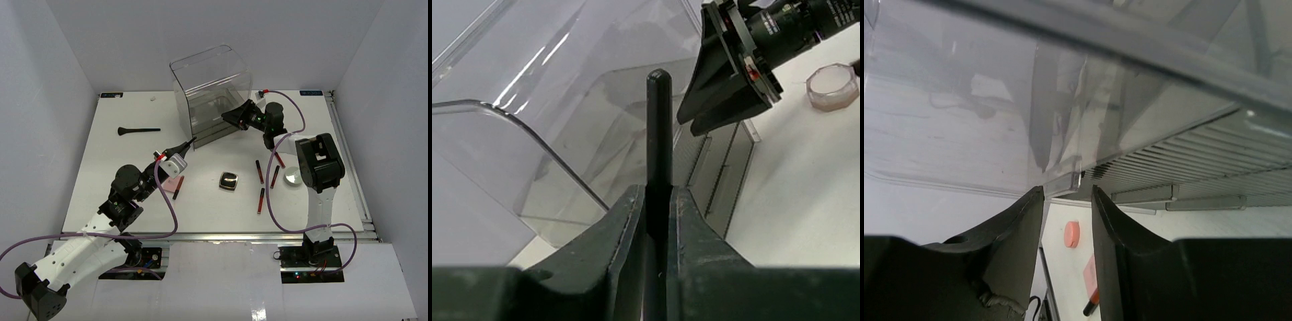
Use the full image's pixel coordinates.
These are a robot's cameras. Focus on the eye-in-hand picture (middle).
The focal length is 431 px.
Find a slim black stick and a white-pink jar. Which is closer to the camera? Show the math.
Slim black stick: at (658, 145), depth ≈ 13.9 cm
White-pink jar: at (831, 83), depth ≈ 57.1 cm
Compare the depths: 13.9 < 57.1
Closer: slim black stick
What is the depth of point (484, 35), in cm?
42.9
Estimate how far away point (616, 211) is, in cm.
11.8
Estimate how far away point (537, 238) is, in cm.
70.1
